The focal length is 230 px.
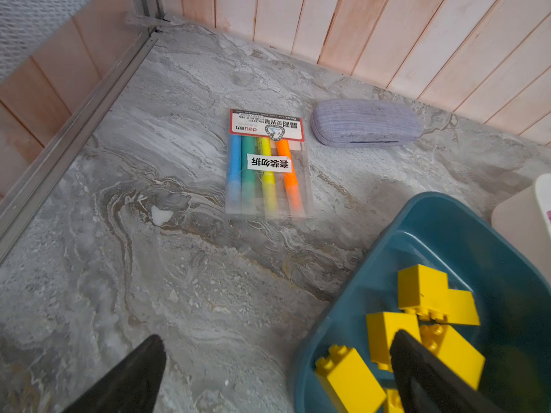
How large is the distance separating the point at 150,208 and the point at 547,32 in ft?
1.90

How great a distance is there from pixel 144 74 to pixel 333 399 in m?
0.40

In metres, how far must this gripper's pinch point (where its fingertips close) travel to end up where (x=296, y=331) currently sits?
0.13

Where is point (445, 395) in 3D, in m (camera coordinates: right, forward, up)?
(0.047, 0.062, -0.049)

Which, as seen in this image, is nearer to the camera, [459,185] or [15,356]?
[15,356]

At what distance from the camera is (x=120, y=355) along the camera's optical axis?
180 millimetres

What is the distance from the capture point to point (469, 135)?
0.39 metres

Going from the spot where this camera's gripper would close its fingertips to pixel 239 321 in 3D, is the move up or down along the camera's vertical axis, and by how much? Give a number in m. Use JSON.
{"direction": "down", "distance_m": 0.042}

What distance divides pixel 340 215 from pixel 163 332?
0.21 metres

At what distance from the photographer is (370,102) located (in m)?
0.32

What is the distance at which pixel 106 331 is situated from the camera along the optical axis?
185 mm

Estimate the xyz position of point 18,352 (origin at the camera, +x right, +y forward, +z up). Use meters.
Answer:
(-0.192, 0.170, -0.102)

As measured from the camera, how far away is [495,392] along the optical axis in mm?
194

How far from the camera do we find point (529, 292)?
0.21m

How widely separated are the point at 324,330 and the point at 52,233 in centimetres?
24.7

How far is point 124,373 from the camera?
0.07m

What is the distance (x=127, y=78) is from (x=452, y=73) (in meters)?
0.51

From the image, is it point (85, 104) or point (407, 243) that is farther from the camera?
point (85, 104)

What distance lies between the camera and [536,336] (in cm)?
20.1

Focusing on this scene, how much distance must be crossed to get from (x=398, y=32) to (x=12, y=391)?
0.57 meters

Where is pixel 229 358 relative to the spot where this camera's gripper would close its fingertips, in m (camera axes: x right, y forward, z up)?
(-0.038, 0.098, -0.065)

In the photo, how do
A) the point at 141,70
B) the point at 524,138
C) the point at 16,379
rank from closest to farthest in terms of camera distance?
1. the point at 16,379
2. the point at 141,70
3. the point at 524,138

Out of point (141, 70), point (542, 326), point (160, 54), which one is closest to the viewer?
point (542, 326)

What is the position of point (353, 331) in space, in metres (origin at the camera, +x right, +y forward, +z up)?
(0.073, 0.215, -0.111)

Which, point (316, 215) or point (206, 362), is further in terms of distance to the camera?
point (316, 215)

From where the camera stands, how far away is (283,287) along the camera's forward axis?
0.22 meters

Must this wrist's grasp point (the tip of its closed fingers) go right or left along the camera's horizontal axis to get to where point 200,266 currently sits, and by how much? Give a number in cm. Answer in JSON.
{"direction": "left", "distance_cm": 7.1}
